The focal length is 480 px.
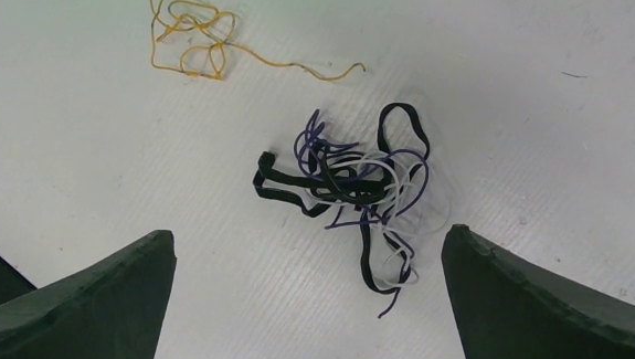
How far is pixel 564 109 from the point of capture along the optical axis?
282 mm

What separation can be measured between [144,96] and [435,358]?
10.60 inches

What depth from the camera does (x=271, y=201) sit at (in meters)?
0.33

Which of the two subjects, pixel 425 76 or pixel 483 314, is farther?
pixel 425 76

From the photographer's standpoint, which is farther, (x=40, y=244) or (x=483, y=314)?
(x=40, y=244)

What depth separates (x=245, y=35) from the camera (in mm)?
320

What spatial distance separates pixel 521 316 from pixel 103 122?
1.086ft

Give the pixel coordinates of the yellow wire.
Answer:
(191, 27)

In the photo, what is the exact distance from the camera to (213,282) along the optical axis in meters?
0.34

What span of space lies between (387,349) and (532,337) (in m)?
0.24

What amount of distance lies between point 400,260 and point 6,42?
33.9 cm

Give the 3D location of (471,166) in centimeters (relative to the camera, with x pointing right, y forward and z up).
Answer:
(9.5, 29.6, 0.8)

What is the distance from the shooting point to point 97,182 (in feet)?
1.16

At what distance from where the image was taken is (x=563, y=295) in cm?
9.0

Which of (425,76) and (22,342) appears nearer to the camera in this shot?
(22,342)

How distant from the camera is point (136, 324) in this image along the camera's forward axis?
11.5cm

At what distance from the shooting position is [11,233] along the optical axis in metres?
0.38

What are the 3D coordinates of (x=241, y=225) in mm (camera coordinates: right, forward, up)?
(-53, 332, -32)
